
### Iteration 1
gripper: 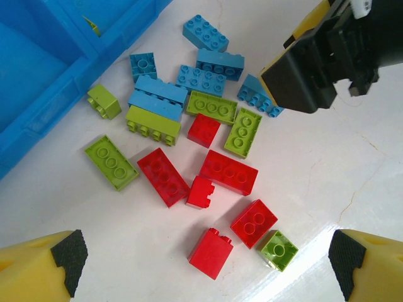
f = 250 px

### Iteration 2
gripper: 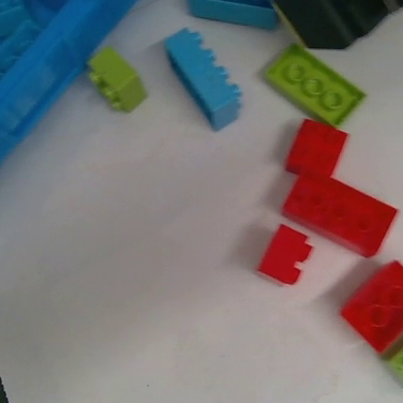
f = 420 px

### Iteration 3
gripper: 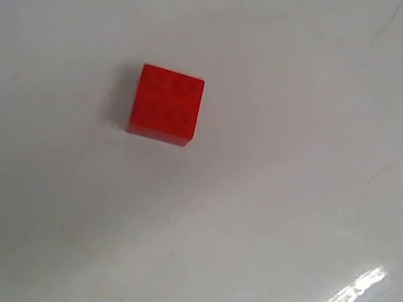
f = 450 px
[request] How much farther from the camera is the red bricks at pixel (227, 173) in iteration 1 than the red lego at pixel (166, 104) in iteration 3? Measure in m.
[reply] 0.075
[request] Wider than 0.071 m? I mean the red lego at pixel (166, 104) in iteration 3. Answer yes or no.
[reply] No
